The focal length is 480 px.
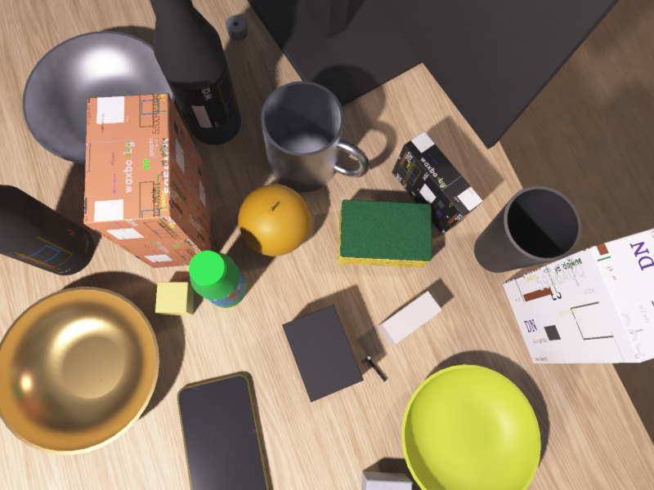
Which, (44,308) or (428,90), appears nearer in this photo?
(44,308)

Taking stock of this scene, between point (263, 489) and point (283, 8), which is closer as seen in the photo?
point (263, 489)

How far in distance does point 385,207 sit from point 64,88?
389 mm

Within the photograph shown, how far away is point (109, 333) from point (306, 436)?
22.7cm

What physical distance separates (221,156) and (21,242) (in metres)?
0.225

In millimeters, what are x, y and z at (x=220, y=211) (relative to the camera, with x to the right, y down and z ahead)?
(-119, -37, 539)

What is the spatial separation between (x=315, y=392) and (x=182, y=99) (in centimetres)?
30.7

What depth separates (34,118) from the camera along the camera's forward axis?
52.0cm

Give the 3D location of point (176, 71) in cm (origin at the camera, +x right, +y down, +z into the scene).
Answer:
(-13.1, -15.2, 42.1)

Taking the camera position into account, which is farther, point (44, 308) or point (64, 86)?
point (64, 86)

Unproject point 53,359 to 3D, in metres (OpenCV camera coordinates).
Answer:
(-0.277, 0.116, 0.489)

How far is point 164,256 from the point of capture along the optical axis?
1.551ft

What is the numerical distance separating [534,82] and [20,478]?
57.8 cm

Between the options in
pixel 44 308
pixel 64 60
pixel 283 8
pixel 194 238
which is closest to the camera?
pixel 194 238

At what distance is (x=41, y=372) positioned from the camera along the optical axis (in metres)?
0.482

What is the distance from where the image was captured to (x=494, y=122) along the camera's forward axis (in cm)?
43.0

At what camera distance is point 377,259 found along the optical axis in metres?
0.501

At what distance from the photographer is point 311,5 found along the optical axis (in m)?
0.577

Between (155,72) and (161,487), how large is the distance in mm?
444

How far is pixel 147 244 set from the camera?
0.427 m

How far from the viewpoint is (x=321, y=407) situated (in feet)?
1.617

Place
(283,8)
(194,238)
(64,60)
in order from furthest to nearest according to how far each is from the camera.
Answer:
(283,8)
(64,60)
(194,238)

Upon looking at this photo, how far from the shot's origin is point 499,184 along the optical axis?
56.1cm
